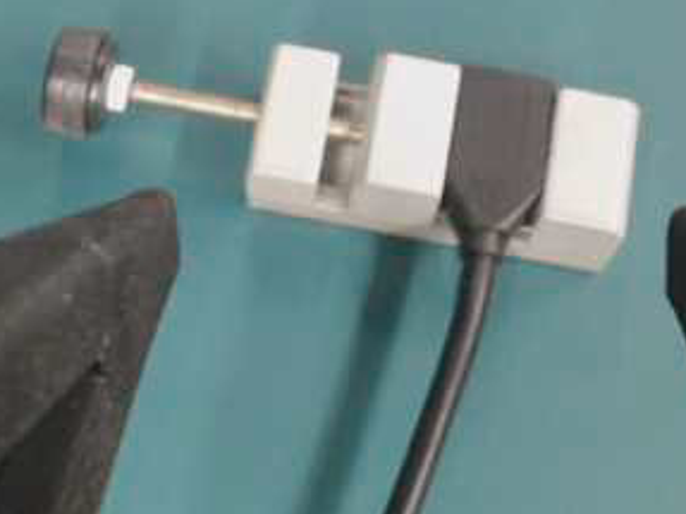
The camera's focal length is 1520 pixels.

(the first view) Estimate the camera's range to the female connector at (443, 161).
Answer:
26.1 centimetres
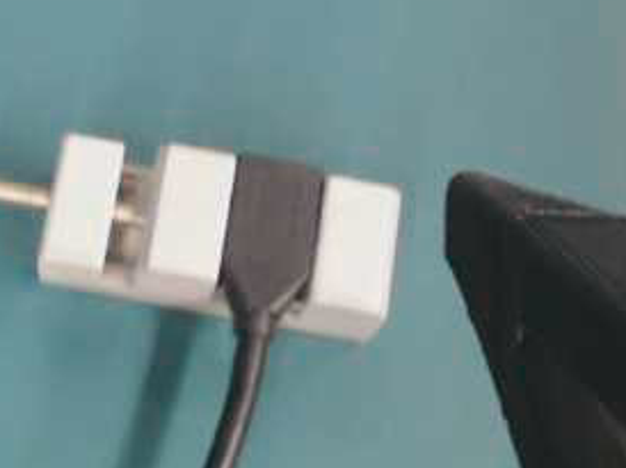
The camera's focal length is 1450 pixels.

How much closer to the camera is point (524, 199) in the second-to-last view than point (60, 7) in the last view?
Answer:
4.5 centimetres
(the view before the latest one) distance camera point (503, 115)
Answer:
26.5 centimetres
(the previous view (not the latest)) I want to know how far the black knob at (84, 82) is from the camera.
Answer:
26.0 centimetres
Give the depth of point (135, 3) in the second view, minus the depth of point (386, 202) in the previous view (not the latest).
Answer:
4.5 centimetres
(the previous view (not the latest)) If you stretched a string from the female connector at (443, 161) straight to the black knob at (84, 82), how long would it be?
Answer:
6.3 centimetres
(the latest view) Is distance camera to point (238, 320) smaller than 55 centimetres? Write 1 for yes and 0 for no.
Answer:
1
